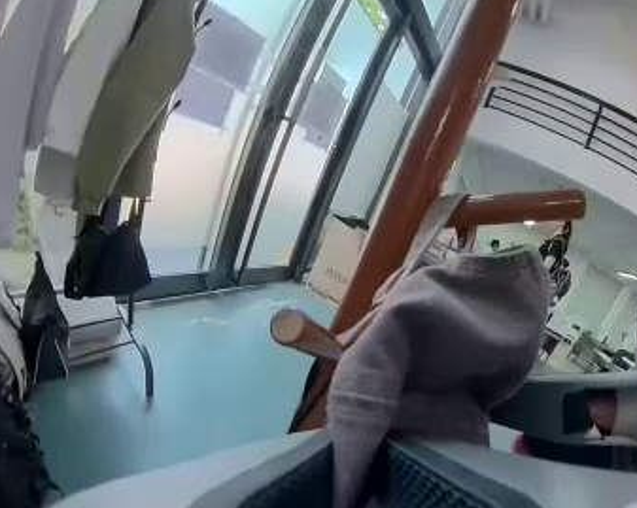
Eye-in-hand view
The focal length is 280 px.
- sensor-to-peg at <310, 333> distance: 12 cm
